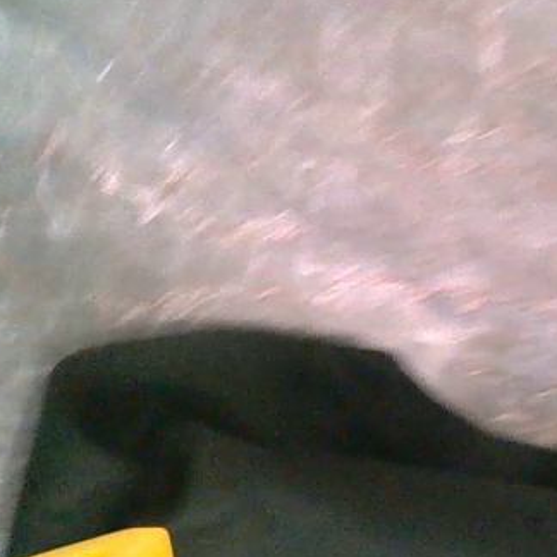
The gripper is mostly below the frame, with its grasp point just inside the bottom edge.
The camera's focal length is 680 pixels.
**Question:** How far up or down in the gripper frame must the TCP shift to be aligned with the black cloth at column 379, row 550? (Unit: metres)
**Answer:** down: 0.090 m

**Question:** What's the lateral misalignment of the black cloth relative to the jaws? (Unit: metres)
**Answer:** left: 0.002 m

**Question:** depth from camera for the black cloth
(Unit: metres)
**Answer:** approximately 0.208 m

